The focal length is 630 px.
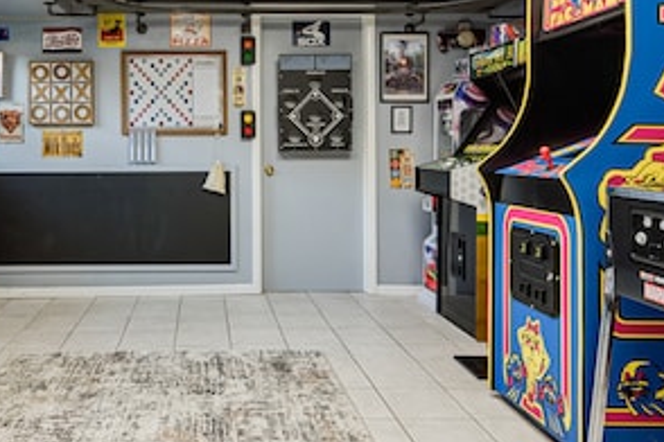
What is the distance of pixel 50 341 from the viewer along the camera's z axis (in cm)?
380

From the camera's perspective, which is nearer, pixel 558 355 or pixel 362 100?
pixel 558 355

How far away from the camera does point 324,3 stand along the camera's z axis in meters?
4.70

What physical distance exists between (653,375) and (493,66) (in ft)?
6.79

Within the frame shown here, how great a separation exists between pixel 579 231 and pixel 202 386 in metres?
1.86

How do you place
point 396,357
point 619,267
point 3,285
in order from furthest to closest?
point 3,285, point 396,357, point 619,267

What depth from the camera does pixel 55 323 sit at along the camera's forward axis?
4.20 metres

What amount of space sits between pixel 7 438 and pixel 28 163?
2.81m

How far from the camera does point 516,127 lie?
10.1 ft

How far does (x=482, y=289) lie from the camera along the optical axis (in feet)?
14.1

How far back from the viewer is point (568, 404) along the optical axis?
2717 mm

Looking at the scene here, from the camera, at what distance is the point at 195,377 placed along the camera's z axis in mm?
3328

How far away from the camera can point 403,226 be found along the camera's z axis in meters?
5.36

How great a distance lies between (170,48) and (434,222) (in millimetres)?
2473

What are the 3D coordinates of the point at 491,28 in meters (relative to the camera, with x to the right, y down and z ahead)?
(1.19, -1.51, 5.02)

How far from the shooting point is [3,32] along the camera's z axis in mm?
4571

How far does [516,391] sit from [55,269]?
349 cm

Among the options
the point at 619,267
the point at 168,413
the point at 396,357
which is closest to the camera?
the point at 619,267

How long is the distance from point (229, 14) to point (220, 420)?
318 cm

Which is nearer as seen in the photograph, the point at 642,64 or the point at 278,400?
the point at 642,64

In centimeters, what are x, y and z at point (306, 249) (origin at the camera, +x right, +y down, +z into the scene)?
(-25, 21, 529)

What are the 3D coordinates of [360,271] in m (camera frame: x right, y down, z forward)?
(0.18, 0.39, 5.38)

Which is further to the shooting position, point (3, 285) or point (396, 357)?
point (3, 285)
